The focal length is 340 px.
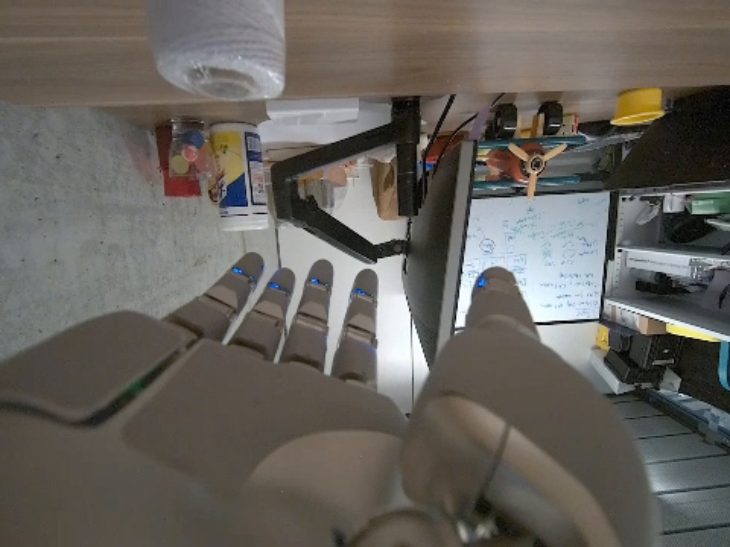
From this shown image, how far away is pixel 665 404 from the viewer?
2.20 meters

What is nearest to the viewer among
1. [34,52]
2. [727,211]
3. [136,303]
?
[34,52]

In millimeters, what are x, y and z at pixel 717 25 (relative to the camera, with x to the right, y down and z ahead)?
(340, -221, 328)

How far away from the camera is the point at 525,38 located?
1.103 ft

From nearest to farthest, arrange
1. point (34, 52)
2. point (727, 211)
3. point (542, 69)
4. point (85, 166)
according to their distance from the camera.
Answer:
point (34, 52)
point (542, 69)
point (85, 166)
point (727, 211)

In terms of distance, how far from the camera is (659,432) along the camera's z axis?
201.2 centimetres

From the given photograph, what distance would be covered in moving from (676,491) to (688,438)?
1.615 feet

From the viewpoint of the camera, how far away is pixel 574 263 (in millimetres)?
2073

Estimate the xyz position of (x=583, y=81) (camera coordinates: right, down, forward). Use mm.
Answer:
(296, -241, 461)

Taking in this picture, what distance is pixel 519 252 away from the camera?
2050 millimetres

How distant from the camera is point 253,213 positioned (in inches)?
29.39

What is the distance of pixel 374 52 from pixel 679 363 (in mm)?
2627

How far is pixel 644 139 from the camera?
32.12 inches

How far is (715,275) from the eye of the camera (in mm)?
1685

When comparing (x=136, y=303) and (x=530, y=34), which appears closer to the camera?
(x=530, y=34)

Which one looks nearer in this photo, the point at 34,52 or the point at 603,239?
the point at 34,52

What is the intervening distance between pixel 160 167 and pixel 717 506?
252.0 centimetres

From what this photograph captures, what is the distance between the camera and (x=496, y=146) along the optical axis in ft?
2.26

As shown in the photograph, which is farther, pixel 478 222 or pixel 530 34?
pixel 478 222

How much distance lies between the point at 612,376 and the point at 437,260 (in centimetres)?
223.4

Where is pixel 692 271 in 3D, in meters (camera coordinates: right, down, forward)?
(1.700, -0.009, 1.736)

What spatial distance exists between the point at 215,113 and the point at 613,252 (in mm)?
2322

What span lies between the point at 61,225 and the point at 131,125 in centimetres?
28.9
